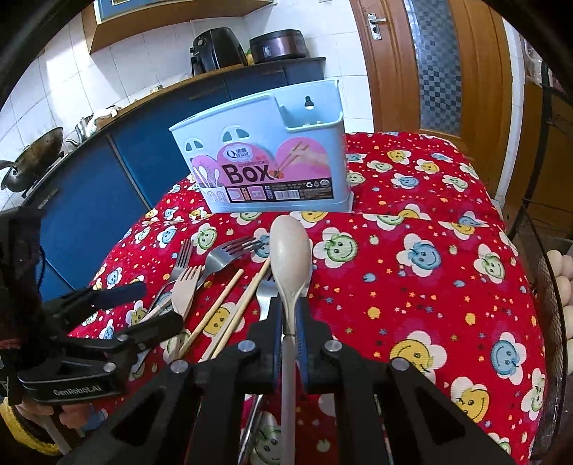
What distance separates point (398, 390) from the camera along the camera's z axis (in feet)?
0.166

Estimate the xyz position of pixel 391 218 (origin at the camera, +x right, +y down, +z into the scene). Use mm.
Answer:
(95, -28, 183)

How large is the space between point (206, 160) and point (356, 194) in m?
0.181

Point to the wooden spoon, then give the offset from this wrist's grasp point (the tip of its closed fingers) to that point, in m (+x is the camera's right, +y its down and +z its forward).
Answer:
[290, 258], offset (0.001, -0.031, 0.000)

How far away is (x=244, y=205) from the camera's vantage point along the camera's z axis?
0.829 ft

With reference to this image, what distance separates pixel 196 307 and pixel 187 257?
7.5 centimetres

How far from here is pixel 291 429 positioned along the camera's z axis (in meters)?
0.082

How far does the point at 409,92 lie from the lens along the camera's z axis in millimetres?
839

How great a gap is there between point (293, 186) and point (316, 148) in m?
0.048

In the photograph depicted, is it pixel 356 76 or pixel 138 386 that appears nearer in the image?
pixel 138 386

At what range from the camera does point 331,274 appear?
17.3 cm

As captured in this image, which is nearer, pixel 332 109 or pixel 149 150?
pixel 332 109

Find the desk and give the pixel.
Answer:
(447,222)

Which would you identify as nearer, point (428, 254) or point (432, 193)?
point (428, 254)

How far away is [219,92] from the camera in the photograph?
0.633 metres

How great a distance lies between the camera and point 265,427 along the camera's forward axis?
0.334 feet

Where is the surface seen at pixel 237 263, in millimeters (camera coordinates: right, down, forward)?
(-47, 15, 207)

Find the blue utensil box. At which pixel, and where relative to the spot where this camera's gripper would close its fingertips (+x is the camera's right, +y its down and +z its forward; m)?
(271, 171), offset (-0.016, -0.112, 0.076)

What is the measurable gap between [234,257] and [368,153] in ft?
0.907

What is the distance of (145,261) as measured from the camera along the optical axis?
10.08 inches
